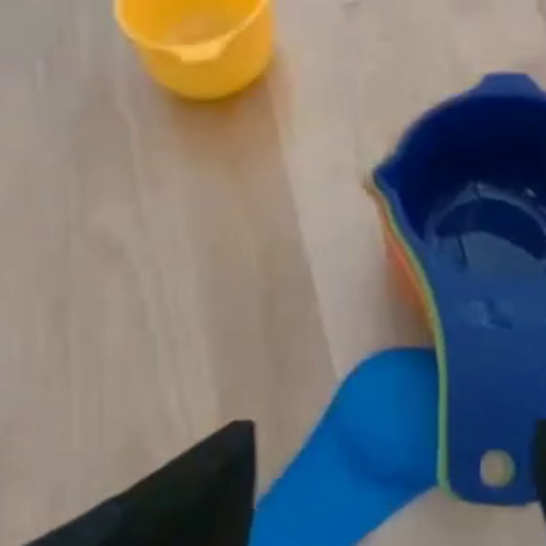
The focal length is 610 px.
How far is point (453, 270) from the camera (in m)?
0.179
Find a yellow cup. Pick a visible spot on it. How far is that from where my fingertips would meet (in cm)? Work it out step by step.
Where the fingertips would meet: pixel (392, 444), depth ≈ 10.9 cm
Yellow cup: pixel (212, 45), depth ≈ 25.5 cm
Ahead = object depth − fingertip depth = 25.5 − 10.9 = 14.6 cm
Right of the fingertips ≈ -6.2 cm
Down from the fingertips ≈ -14.3 cm
Total distance = √(ahead² + right² + down²) = √(14.6² + (-6.2)² + (-14.3)²) = 21.4 cm
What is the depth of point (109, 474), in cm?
23.0
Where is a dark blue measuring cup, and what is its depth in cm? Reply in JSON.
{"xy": [503, 178], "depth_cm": 22.8}
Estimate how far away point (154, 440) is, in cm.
23.3
